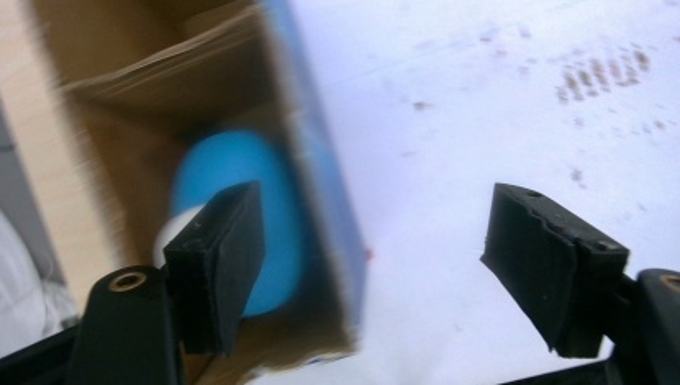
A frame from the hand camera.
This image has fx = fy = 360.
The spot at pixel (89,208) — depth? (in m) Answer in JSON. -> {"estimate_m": 0.353}
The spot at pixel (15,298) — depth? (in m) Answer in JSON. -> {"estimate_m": 1.066}
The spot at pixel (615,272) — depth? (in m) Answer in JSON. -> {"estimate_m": 0.066}
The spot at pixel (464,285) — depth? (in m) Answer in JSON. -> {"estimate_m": 0.312}
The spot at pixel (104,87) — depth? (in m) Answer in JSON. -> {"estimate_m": 0.161}
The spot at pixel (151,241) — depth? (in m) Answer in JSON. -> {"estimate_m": 0.184}
